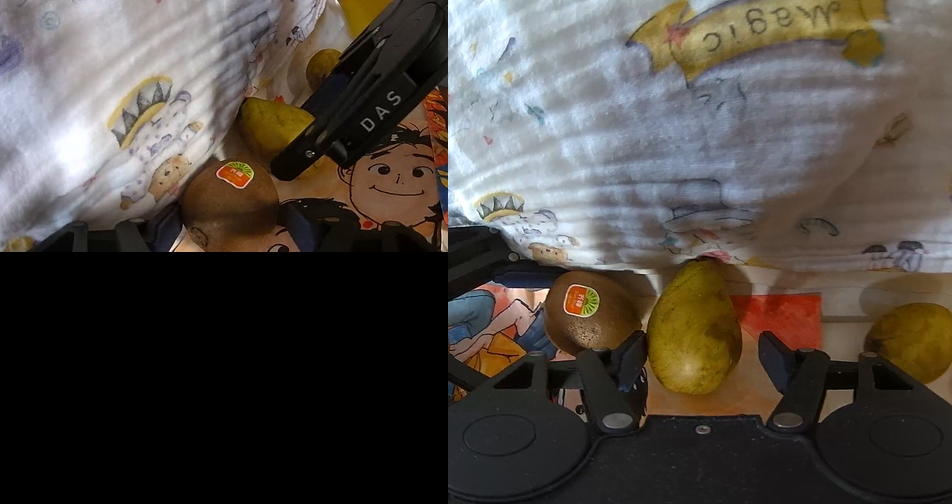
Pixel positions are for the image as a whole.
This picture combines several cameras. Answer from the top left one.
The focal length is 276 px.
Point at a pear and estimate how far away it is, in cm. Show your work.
Pixel: (274, 125)
Edge pixels: (245, 143), (286, 104)
Size in the image = sqrt((286 - 245)^2 + (143 - 104)^2) = 57 px
True size ≈ 4.2 cm
Depth = focal length * true size / size in the image = 276 * 4.2 / 57 = 20.3 cm
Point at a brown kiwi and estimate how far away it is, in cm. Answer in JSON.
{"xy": [230, 209], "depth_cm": 13.6}
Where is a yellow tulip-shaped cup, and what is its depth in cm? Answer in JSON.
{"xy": [361, 9], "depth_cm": 32.6}
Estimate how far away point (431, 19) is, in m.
0.08
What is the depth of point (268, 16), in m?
0.17
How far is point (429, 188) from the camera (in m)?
0.16
